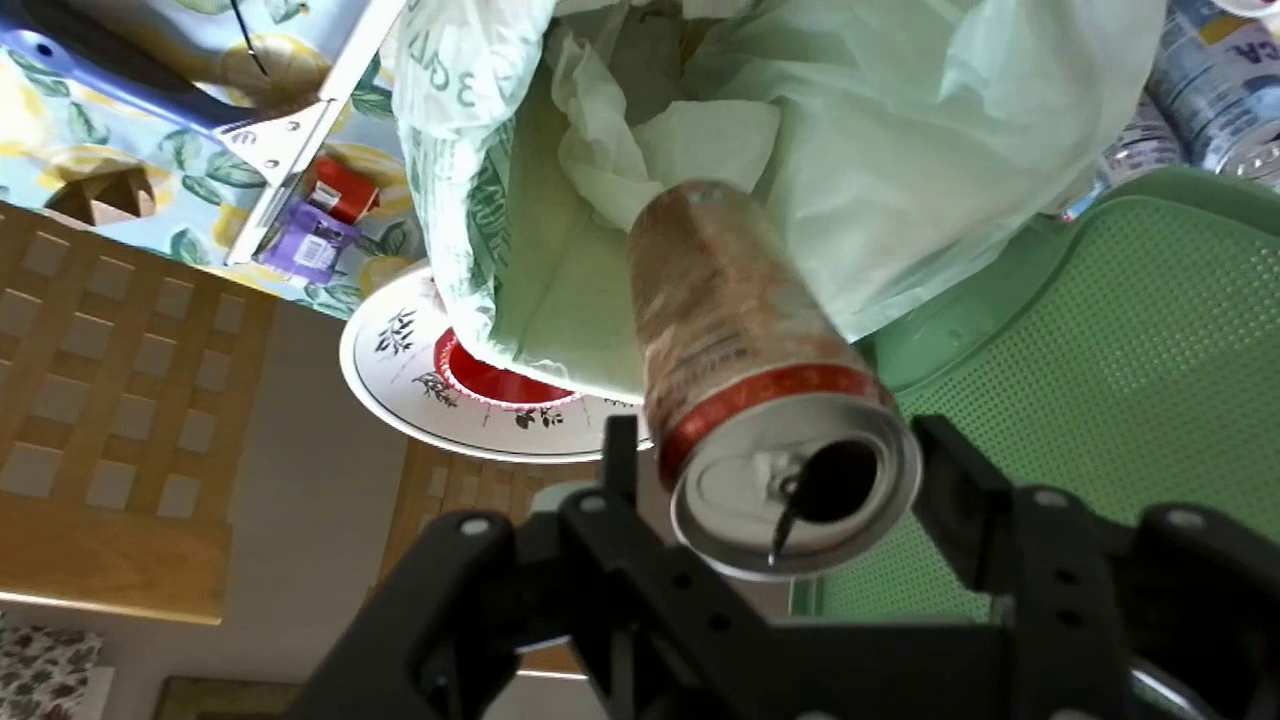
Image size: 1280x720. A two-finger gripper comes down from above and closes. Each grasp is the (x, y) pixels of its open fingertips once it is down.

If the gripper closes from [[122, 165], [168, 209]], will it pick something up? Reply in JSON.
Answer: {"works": true}

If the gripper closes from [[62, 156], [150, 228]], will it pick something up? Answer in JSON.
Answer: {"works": true}

